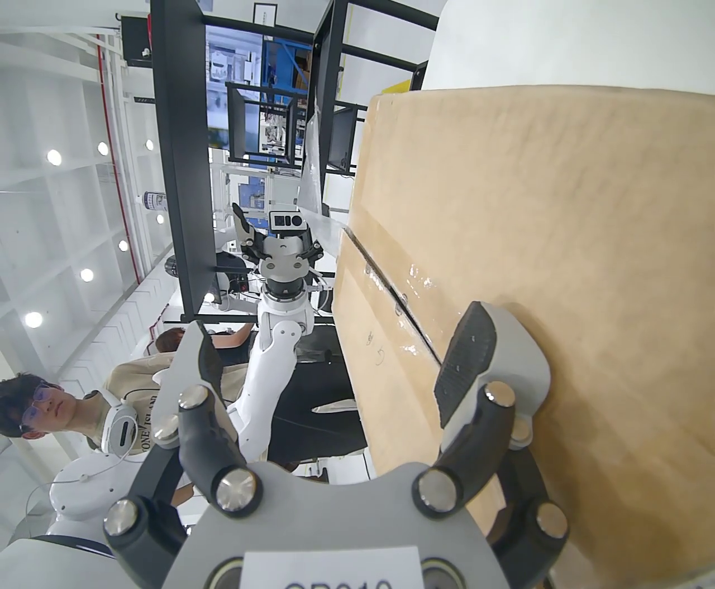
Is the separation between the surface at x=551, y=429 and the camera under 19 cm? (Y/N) Y
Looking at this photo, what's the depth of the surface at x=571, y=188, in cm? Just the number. 7.3
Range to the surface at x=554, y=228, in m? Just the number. 0.079
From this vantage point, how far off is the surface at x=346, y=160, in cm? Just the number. 132.3
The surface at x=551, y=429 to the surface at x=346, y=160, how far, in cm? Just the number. 141.6
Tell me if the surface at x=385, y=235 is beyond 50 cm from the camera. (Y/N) N
